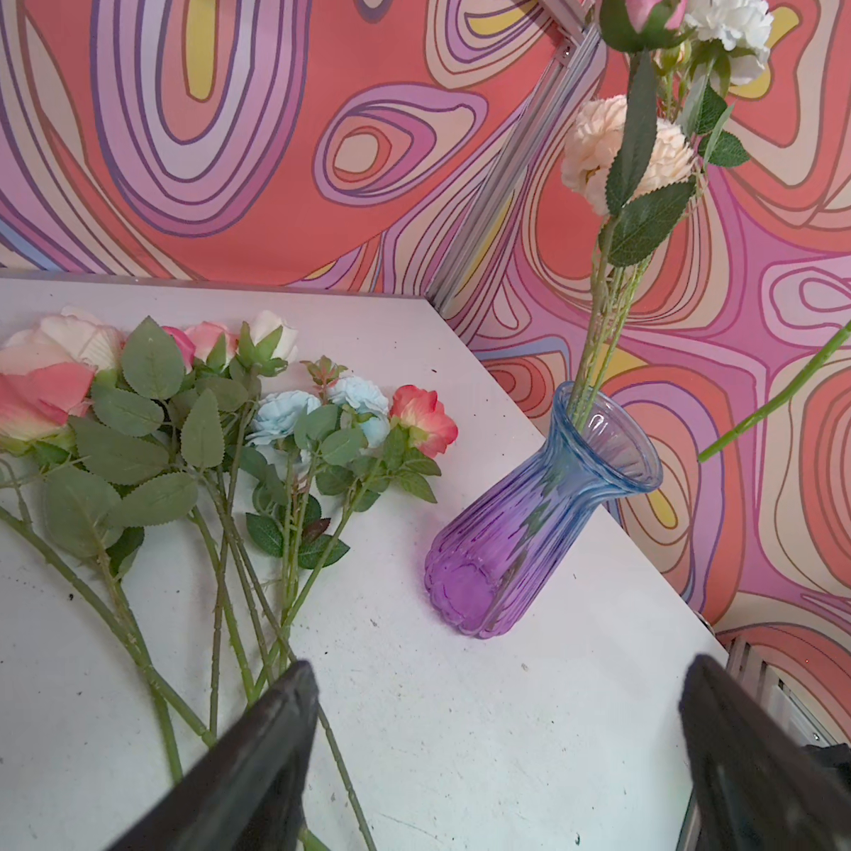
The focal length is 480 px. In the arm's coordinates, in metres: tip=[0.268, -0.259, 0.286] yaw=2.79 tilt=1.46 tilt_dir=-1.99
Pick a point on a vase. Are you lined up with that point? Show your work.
Vase: pixel (494, 557)
Spot straight below the gripper: below the image
Gap right in the image ~ 0.117 m
Gap up in the image ~ 0.219 m
Image right, in the arm's axes = (cos(yaw), sin(yaw)) = (cos(2.79), sin(2.79)) = (-0.939, 0.344)
Image up, in the arm's axes = (-sin(yaw), cos(yaw)) = (-0.344, -0.939)
Move = gap right * image right + gap up * image up = 0.117 * (-0.939, 0.344) + 0.219 * (-0.344, -0.939) = (-0.185, -0.165) m
New position = tip + move = (0.268, -0.259) + (-0.185, -0.165) = (0.083, -0.424) m
Length of the move = sqrt((-0.185)**2 + (-0.165)**2) = 0.248 m
Lined up (within 0.02 m)? 0.248 >= 0.02, so no
